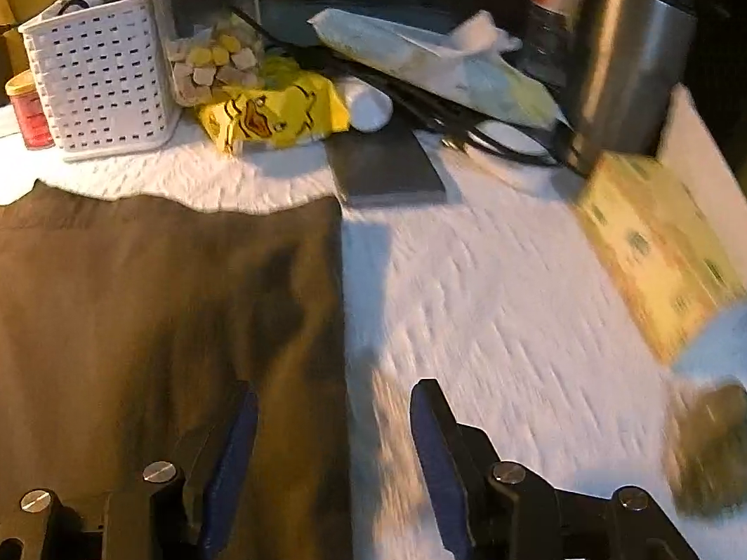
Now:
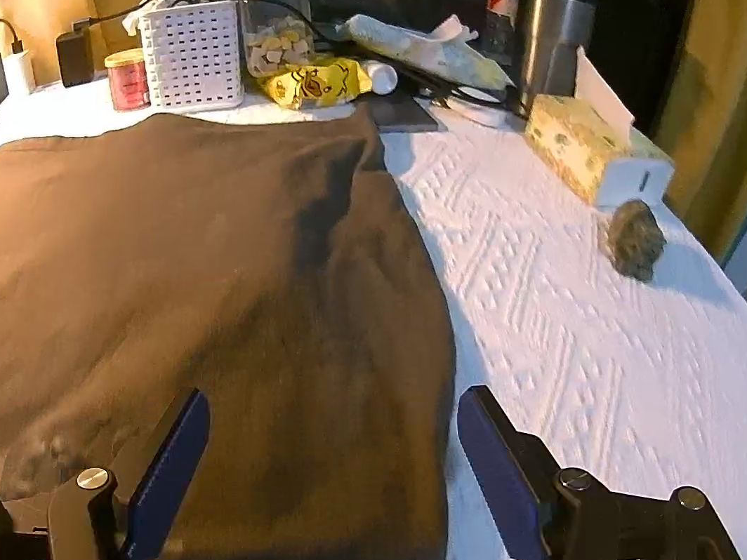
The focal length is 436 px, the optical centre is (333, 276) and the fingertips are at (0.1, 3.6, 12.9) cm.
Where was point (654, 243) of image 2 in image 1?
out of view
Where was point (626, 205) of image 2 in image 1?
[719, 395]
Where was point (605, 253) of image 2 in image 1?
[669, 477]
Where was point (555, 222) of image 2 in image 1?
[607, 413]
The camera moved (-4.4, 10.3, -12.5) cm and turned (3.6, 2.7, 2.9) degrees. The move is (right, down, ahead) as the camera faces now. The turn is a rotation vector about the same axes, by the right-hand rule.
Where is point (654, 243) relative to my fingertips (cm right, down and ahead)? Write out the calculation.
Match in image 1: out of view, so can't triangulate
Estimated depth ~ 22.0 cm
Right of the camera ~ 20.3 cm
Down from the camera ~ -2.1 cm
From the fingertips = (right, down, depth) - fingertips = (20.3, -2.1, 22.0) - (0.1, 3.6, 12.9) = (20.2, -5.7, 9.1) cm
Would the fingertips close on that exact spot? no
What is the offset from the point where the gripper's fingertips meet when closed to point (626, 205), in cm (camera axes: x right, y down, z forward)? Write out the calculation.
Match in image 1: (719, 395)
Lens distortion: too large to triangulate
Estimated depth ~ 25.6 cm
Right of the camera ~ 20.9 cm
Down from the camera ~ -5.1 cm
From the fingertips = (right, down, depth) - fingertips = (20.9, -5.1, 25.6) - (0.1, 3.6, 12.9) = (20.8, -8.7, 12.7) cm
Would the fingertips close on that exact spot? no
